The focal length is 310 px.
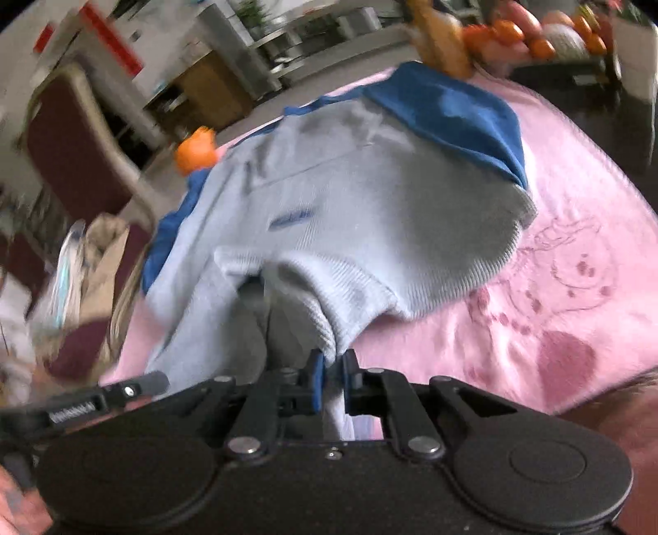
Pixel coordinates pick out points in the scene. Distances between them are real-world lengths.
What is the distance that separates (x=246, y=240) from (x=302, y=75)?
2.33 meters

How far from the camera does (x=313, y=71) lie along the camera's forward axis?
79.52 inches

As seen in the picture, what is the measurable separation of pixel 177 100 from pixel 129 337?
7.965 ft

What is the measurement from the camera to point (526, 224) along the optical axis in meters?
0.21

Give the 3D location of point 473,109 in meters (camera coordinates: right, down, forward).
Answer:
(0.169, -0.214, 0.304)

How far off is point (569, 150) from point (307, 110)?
0.49m

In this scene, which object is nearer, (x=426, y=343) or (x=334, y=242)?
(x=426, y=343)

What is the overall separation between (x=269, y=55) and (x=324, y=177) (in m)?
2.29

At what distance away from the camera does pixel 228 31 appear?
1.61m

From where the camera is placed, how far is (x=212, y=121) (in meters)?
2.13

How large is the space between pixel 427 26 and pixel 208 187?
0.47m

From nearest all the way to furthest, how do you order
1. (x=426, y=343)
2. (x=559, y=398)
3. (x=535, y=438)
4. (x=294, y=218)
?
(x=535, y=438), (x=559, y=398), (x=426, y=343), (x=294, y=218)

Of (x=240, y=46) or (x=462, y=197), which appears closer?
(x=462, y=197)

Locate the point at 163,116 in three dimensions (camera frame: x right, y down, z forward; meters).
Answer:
(-1.496, -1.456, 2.067)

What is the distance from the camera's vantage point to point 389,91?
17.08 inches

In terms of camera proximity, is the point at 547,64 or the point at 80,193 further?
the point at 80,193

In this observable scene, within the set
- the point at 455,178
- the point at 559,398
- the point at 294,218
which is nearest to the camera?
the point at 559,398

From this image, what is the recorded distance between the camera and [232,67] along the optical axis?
1.89 meters

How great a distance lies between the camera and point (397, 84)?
0.43 metres

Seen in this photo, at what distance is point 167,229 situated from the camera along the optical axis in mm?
476

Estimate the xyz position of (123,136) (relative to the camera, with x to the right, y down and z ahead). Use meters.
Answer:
(-2.935, -2.062, 3.146)

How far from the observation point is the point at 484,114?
11.41 inches

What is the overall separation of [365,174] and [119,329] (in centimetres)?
48.9
